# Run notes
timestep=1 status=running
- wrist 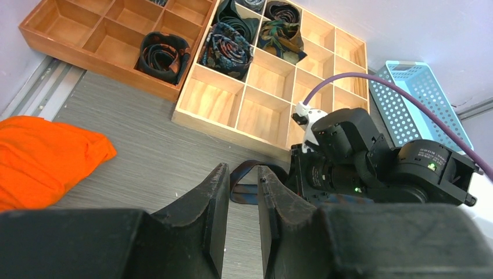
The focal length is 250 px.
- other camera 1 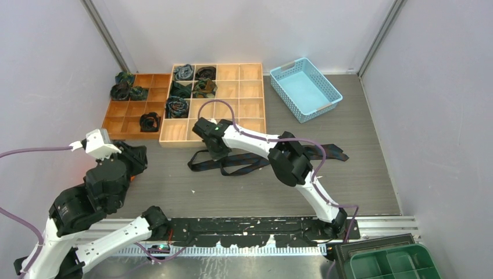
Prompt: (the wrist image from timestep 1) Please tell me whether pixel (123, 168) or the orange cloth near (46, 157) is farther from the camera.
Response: pixel (123, 168)

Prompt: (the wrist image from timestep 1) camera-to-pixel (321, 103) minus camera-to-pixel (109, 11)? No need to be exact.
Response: 0.17m

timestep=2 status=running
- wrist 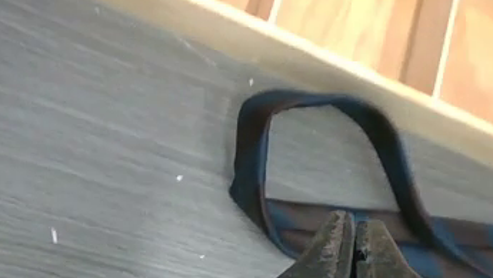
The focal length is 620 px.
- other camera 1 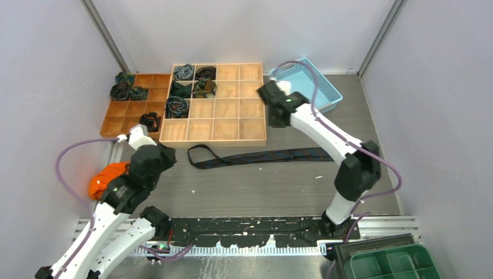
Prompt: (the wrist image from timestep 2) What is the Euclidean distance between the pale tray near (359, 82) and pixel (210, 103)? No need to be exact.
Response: 0.09m

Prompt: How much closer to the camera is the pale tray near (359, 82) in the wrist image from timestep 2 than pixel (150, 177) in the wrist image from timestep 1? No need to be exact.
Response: 0.07m

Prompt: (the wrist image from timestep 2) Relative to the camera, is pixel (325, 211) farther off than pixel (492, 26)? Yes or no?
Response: no

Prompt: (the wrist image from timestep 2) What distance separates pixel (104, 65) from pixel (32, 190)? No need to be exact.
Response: 0.08m

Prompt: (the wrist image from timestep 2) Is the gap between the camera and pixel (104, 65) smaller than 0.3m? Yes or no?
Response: no

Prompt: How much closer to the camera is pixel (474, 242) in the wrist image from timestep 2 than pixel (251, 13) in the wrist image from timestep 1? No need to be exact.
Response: 0.20m

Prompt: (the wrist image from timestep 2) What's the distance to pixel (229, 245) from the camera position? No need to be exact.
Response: 0.36m

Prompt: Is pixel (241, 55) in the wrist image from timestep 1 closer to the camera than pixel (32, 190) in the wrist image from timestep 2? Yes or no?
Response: no

